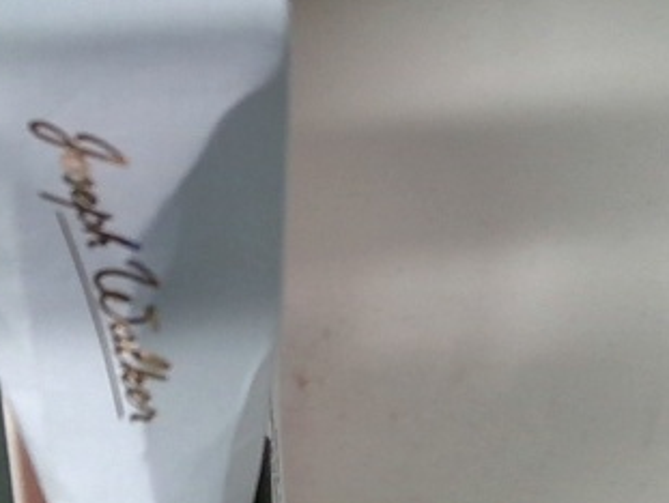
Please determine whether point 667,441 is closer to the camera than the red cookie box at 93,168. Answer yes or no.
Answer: no
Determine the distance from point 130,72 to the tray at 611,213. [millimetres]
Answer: ~159 mm
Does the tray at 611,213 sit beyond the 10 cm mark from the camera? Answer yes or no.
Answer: yes
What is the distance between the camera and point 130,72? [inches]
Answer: ~2.7 in
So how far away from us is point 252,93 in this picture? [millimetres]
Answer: ~71 mm
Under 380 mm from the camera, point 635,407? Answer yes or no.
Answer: yes
